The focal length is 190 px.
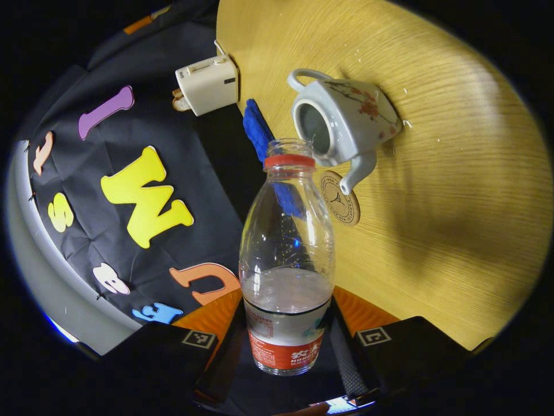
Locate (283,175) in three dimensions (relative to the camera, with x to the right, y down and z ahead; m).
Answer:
(0.003, -0.018, 0.088)

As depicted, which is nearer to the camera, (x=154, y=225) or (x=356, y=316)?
(x=356, y=316)

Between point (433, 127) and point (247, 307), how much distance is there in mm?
197

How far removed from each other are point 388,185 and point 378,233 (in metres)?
0.10

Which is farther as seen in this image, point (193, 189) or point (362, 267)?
point (193, 189)

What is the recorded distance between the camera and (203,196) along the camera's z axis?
570mm

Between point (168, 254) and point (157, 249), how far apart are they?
5.1 centimetres

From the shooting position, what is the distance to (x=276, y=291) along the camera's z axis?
83mm

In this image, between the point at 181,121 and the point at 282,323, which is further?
the point at 181,121

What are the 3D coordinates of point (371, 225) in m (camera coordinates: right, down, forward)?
(0.147, 0.030, 0.255)

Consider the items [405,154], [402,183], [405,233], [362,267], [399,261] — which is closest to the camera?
[405,154]

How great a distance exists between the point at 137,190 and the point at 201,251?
354mm

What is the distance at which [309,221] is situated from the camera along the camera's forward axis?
86 millimetres

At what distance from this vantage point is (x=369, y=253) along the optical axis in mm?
304

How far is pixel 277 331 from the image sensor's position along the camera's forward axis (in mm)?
80

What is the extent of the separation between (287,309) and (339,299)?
0.04 meters

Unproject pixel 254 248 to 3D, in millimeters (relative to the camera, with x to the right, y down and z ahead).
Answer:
(-12, 23, 89)

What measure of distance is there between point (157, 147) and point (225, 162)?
262mm

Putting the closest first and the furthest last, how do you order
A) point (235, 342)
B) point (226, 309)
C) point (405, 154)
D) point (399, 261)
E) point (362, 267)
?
point (235, 342) → point (226, 309) → point (405, 154) → point (399, 261) → point (362, 267)

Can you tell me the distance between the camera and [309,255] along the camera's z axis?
8.5 centimetres

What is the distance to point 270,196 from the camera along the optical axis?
89 millimetres

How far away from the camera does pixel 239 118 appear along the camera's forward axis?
54.7 cm

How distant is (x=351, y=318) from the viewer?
0.248 ft
